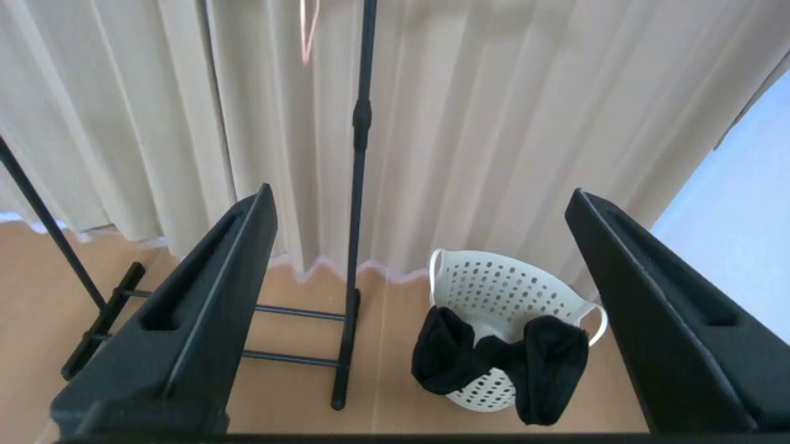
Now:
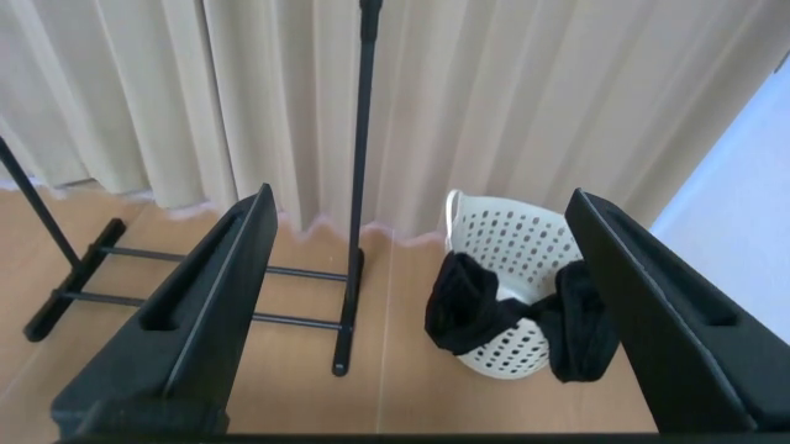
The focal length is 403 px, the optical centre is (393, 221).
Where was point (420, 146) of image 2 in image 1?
[409, 202]
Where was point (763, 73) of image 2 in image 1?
[702, 151]
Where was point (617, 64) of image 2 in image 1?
[579, 140]
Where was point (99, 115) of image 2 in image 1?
[123, 174]
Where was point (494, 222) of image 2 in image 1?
[475, 270]
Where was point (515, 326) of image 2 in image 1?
[488, 373]
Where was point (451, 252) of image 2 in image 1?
[434, 306]
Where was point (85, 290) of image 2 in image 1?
[111, 331]
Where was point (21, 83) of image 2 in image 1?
[55, 147]
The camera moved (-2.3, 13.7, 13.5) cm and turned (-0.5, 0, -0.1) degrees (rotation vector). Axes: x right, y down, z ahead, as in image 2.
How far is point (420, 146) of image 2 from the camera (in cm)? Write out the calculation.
In image 1: (409, 202)
Lens distortion: small
Without the rotation = (409, 202) rotated by (0.5, 0, 0.1) degrees = (409, 199)
Disparity in y = 199 - 146 = 53 px
Pixels from centre = 199 - 221 = -22 px
Depth = (focal length * move down - pixels from centre * move ahead) / disparity = (403 * 13.7 - (-22) * 13.5) / 53 = (5521.1 - (-297)) / 53 = 5818.1 / 53 = 109.8 cm
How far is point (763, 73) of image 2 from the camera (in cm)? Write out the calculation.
In image 1: (702, 151)
Lens distortion: small
Without the rotation = (702, 151) rotated by (0.5, 0, 0.1) degrees = (703, 148)
Disparity in y = 148 - 73 = 75 px
Pixels from centre = 148 - 221 = -73 px
Depth = (focal length * move down - pixels from centre * move ahead) / disparity = (403 * 13.7 - (-73) * 13.5) / 75 = (5521.1 - (-985.5)) / 75 = 6506.6 / 75 = 86.8 cm
